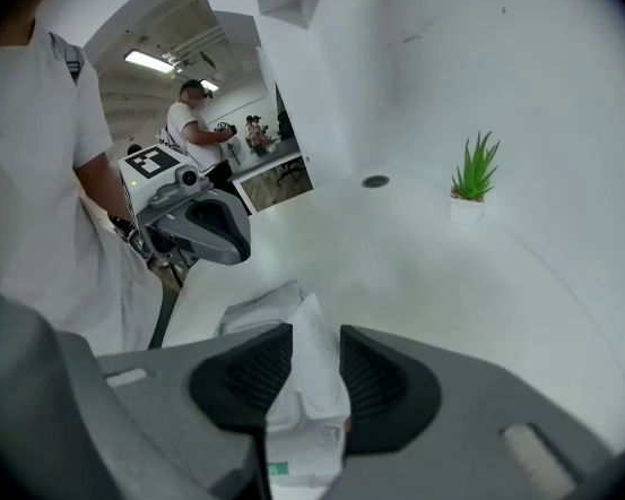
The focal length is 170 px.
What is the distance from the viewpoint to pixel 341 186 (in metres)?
0.43

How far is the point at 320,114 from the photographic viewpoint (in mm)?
676

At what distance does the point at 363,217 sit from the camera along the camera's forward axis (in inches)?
12.14

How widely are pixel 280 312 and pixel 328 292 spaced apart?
0.251ft

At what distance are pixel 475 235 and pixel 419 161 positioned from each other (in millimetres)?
218

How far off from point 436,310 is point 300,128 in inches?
34.31

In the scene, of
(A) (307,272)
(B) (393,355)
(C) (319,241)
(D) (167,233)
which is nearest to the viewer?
(B) (393,355)

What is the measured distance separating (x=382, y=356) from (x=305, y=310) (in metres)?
0.11

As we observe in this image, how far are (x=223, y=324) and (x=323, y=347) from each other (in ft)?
0.38

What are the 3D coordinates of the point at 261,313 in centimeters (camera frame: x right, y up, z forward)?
(-5.4, -6.8, 17.4)

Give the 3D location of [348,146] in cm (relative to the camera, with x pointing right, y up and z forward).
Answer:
(16.9, 48.5, 71.1)

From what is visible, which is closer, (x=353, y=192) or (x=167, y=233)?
(x=167, y=233)

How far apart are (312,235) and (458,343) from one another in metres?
0.27

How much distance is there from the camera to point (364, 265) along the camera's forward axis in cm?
23.4

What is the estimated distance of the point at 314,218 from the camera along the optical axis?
0.36m

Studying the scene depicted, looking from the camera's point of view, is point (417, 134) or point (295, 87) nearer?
point (417, 134)

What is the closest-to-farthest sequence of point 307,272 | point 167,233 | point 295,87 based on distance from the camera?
point 167,233 < point 307,272 < point 295,87

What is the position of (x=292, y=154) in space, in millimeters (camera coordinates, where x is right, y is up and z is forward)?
(-166, 765, 1249)

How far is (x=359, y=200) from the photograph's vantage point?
0.35 meters

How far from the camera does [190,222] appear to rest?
0.15 m

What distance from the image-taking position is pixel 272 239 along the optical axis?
1.166 feet

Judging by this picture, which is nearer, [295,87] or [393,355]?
[393,355]

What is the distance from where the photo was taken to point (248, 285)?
0.28 metres
